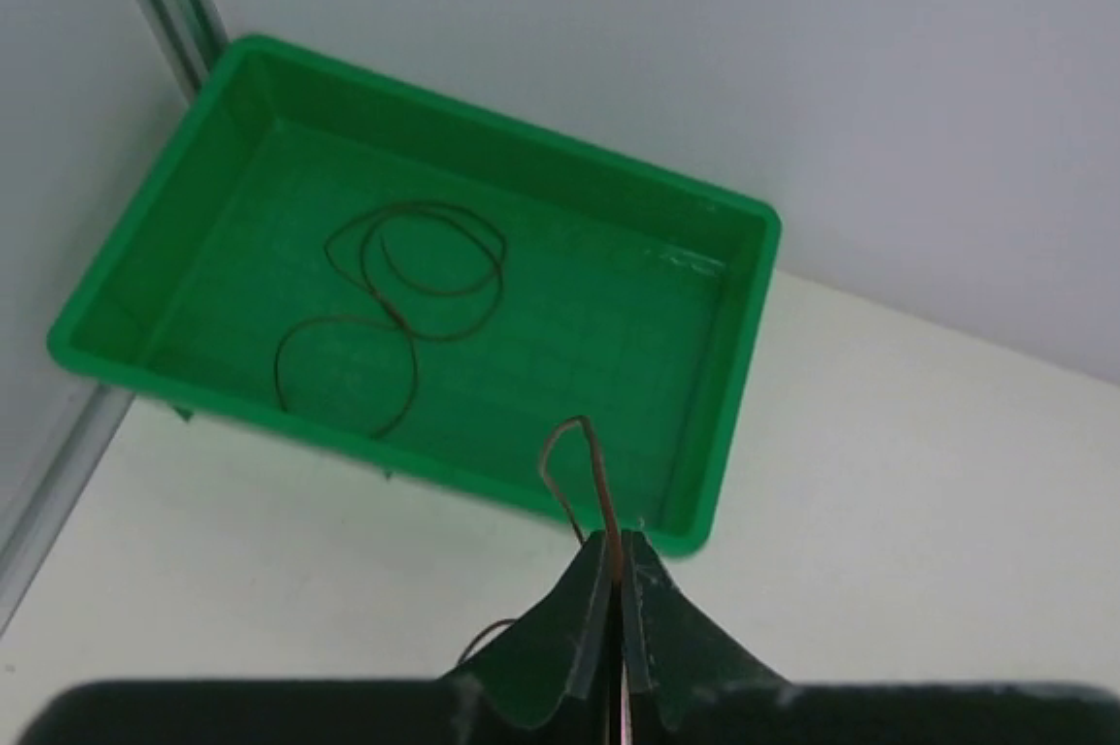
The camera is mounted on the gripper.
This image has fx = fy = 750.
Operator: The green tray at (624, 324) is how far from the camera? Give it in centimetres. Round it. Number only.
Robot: 52
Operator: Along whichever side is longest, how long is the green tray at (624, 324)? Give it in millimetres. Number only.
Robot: 371
